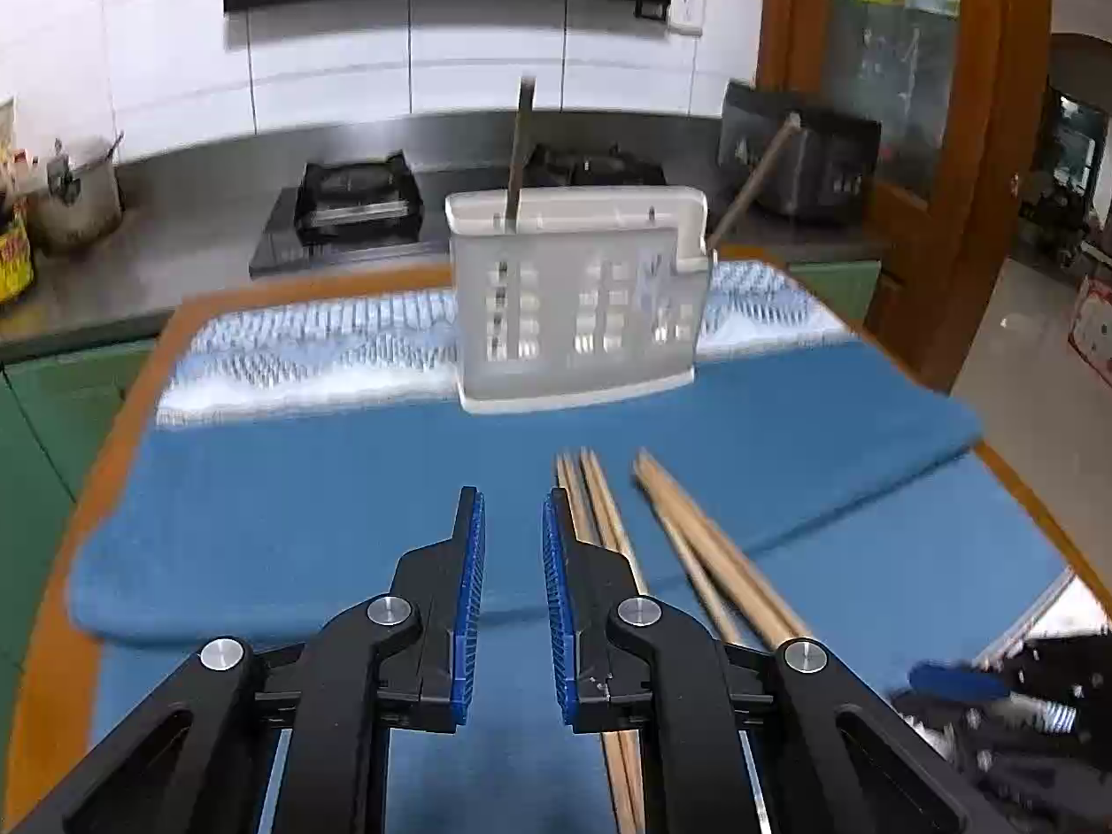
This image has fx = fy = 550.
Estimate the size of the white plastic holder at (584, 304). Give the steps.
True size ≈ 16.2 cm
Opposite edges: (575, 188), (590, 403)
Apparent size = √((590 - 575)² + (403 - 188)²) = 216 px
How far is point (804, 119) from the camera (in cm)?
76.7
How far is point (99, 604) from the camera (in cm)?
21.8
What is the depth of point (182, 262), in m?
0.708
